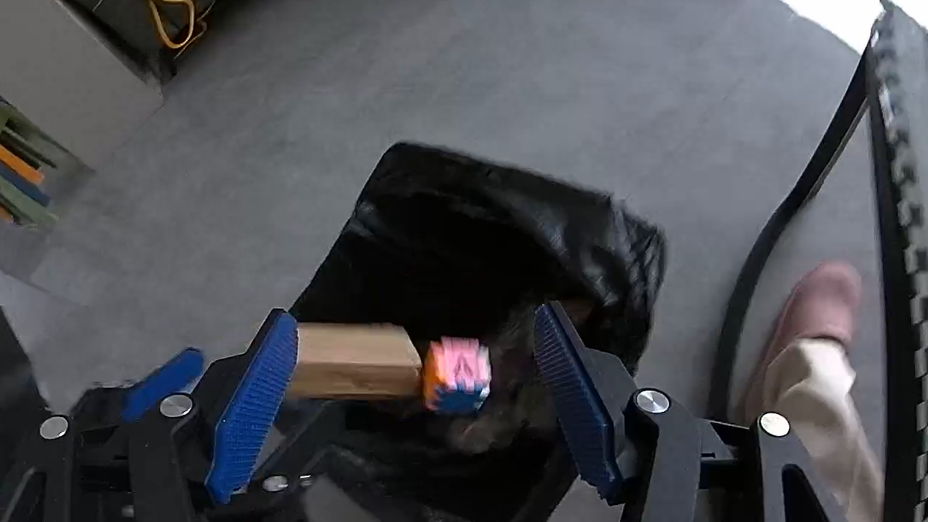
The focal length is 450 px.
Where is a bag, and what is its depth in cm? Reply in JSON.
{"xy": [488, 234], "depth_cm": 49.9}
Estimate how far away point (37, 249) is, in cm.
114.5
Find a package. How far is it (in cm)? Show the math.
Location: (458, 374)
Edge pixels: (422, 375), (491, 375)
Size in pixels = 491 − 422 = 69 px
Physical size ≈ 4.8 cm
Depth = focal length × physical size ÷ size in pixels = 450 × 4.8 ÷ 69 = 31.3 cm
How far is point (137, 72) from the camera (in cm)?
112.7
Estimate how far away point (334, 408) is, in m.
0.165
